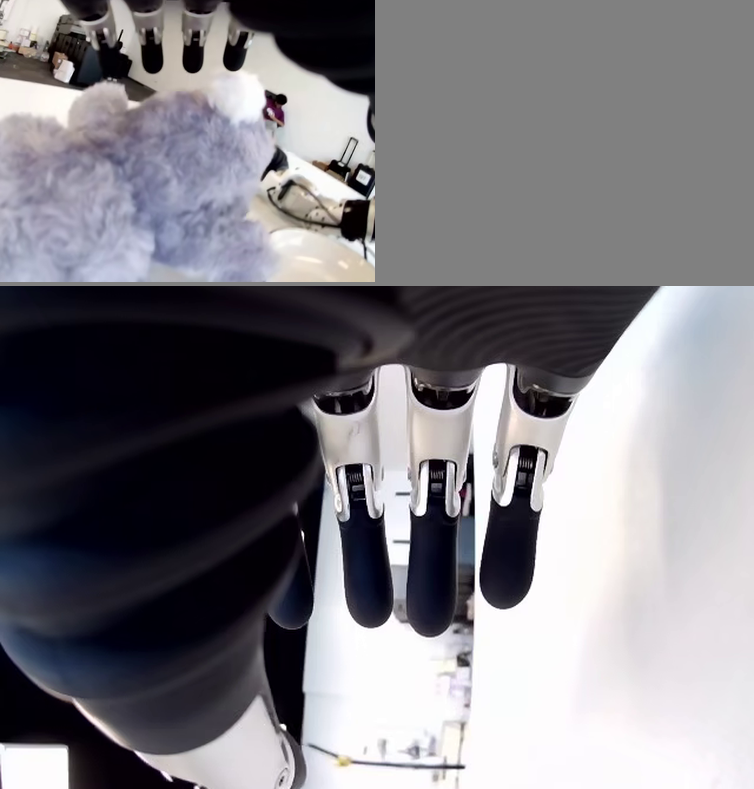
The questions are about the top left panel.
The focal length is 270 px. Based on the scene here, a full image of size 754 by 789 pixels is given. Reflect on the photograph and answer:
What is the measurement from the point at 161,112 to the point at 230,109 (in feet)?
0.123

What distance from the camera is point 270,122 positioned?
3.909 meters

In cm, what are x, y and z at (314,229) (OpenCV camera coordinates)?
(16.6, 11.5, 29.6)

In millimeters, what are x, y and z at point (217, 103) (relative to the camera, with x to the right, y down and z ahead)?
(17, -21, 143)

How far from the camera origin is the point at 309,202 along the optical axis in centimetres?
31.2

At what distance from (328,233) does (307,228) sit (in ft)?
0.111

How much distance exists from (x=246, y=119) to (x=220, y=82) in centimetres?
2.6

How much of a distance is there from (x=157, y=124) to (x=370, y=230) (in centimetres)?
27.0

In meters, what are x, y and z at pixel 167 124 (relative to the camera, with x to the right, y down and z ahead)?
(-0.010, -0.009, 0.137)

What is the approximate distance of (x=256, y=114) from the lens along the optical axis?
0.148 metres

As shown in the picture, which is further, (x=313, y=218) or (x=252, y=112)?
(x=313, y=218)

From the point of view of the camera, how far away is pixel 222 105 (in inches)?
5.60

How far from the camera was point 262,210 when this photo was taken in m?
0.345

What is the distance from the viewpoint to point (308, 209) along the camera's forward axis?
1.018 ft

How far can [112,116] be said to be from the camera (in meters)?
0.155

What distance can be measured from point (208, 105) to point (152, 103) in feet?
0.105

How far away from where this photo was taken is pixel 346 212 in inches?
10.41

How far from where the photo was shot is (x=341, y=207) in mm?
279

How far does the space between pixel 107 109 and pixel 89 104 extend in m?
0.014
